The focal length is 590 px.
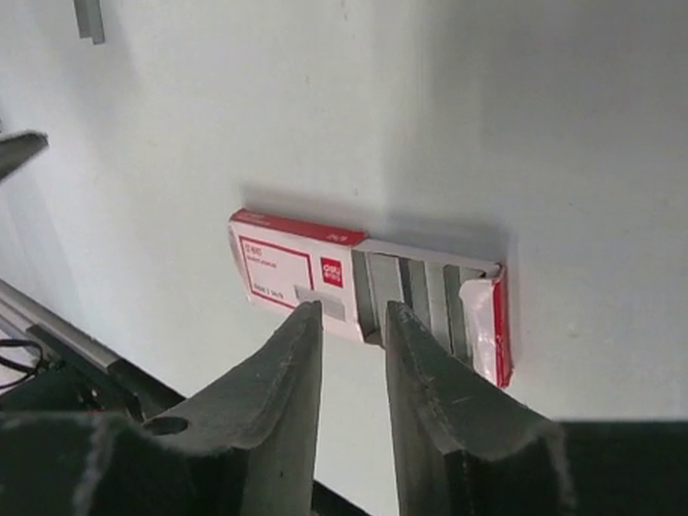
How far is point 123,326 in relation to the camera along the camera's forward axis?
1.345 ft

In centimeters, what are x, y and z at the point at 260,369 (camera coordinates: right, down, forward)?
(-1.4, 1.8, 9.7)

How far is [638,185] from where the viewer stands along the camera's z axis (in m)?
0.133

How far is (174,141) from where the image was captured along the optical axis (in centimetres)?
26.6

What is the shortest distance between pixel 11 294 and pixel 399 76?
0.556 meters

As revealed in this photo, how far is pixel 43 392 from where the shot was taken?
482mm

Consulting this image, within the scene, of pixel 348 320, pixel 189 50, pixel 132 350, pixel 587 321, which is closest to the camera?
pixel 587 321

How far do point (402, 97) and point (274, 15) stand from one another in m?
0.057

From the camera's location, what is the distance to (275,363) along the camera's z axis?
3.94 inches

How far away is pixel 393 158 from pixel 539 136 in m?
0.049

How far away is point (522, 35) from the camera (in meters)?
0.138

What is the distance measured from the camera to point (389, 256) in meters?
0.187

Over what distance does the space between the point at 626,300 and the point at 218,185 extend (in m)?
0.170

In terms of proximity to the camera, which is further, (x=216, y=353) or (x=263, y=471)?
(x=216, y=353)

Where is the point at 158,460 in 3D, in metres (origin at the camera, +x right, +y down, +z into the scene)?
(-0.013, 0.014, 0.041)

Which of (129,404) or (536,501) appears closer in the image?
(536,501)

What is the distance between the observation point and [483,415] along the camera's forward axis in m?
0.077

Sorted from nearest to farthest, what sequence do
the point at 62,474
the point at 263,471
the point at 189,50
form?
the point at 62,474 < the point at 263,471 < the point at 189,50

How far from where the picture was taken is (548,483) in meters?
0.034

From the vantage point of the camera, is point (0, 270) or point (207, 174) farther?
point (0, 270)

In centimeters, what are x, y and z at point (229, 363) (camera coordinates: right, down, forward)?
(-6.1, 5.6, 31.6)

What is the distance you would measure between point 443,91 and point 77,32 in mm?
215

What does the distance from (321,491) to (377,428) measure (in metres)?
0.083
